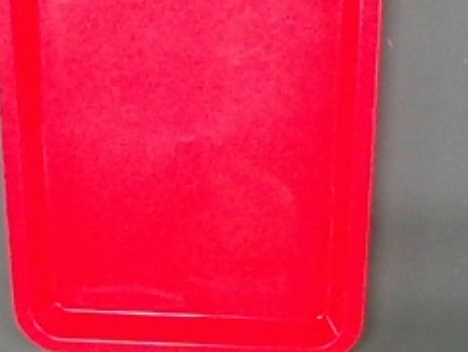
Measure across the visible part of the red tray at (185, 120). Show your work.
Real span ≈ 26.8 cm
Edge pixels: (0, 128), (376, 128)
Apparent span = 376 - 0 = 376 px
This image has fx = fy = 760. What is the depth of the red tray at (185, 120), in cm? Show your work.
Distance from the camera = focal length · real span / apparent span = 760 · 26.8 / 376 = 54.2 cm
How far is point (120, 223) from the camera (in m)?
0.585
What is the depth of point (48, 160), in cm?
57.6
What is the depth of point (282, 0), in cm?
53.2
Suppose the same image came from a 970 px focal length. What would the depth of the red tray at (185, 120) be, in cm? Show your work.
Distance from the camera = focal length · real span / apparent span = 970 · 26.8 / 376 = 69.1 cm
